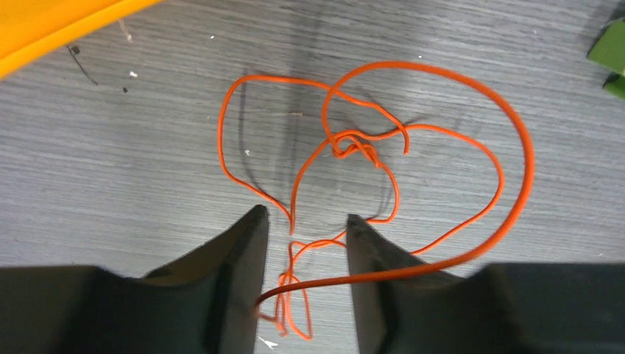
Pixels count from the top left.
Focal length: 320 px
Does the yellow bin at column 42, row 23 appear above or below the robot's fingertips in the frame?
above
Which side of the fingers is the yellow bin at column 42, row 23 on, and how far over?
left by 6.9 cm
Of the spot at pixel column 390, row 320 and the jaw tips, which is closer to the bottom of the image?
the spot at pixel column 390, row 320
